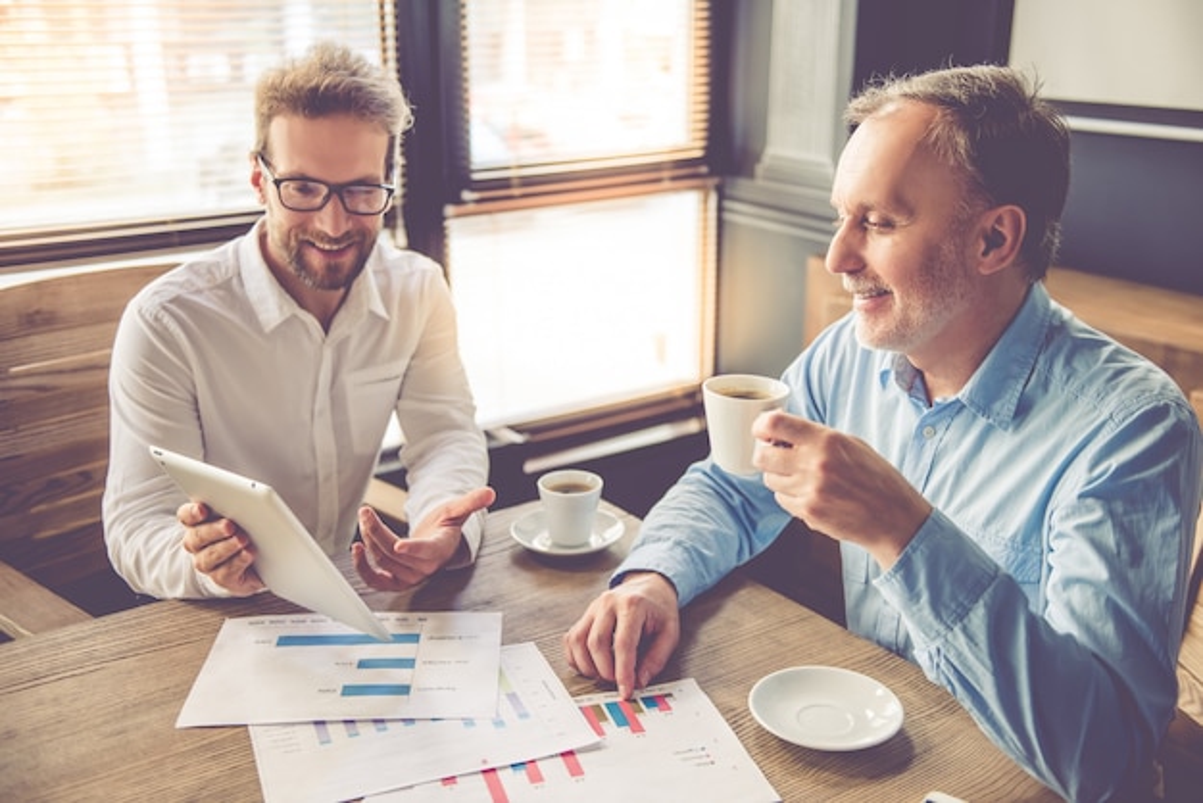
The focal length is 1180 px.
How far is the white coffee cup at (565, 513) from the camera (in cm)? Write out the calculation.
Endpoints: (569, 469), (569, 548)
Real size ≈ 10.9 cm
Size in the image = 548 − 469 = 79 px
Depth = focal length × real size ÷ size in the image = 1180 × 10.9 ÷ 79 = 162.8 cm
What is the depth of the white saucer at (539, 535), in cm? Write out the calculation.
Endpoints: (509, 533), (624, 532)
Real size ≈ 16.3 cm
Size in the image = √((624 − 509)² + (533 − 532)²) = 115 px
Depth = focal length × real size ÷ size in the image = 1180 × 16.3 ÷ 115 = 167.3 cm
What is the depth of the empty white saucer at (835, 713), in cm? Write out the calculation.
Endpoints: (748, 708), (903, 708)
Real size ≈ 16.7 cm
Size in the image = 903 − 748 = 155 px
Depth = focal length × real size ÷ size in the image = 1180 × 16.7 ÷ 155 = 127.1 cm
